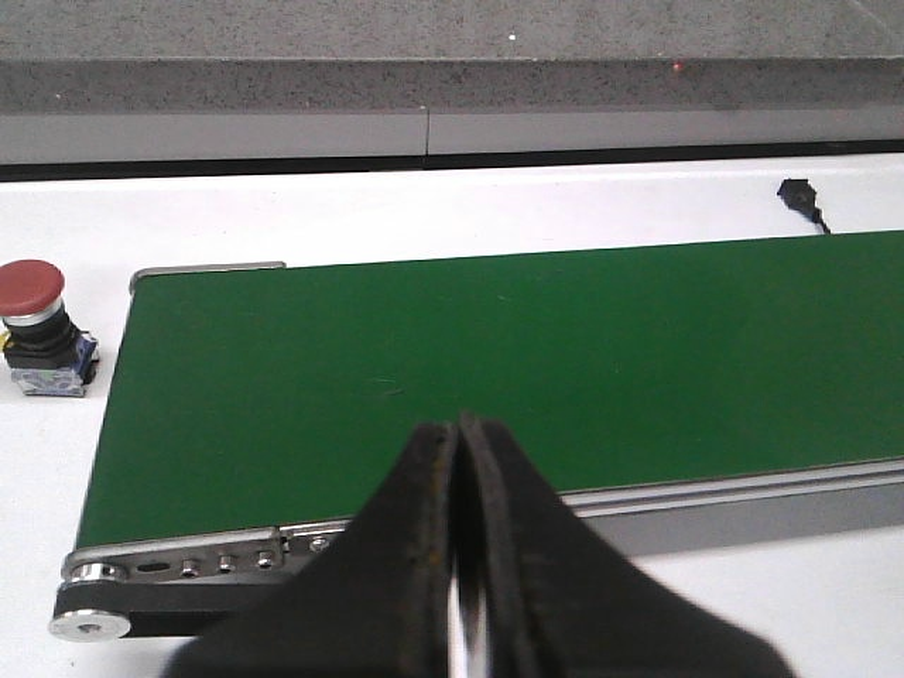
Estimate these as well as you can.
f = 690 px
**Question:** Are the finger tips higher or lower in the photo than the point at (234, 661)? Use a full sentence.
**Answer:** In the photo, the finger tips appear higher than the point at (234, 661).

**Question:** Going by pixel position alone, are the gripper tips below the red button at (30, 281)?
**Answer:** Yes.

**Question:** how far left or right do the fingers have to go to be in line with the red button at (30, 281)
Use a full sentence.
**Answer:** Lining my fingers up with the red button at (30, 281) takes a sideways move of 20.9 cm left.

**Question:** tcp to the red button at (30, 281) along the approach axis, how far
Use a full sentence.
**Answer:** The along-axis distance from the fingertips to the red button at (30, 281) works out to 24.3 cm.

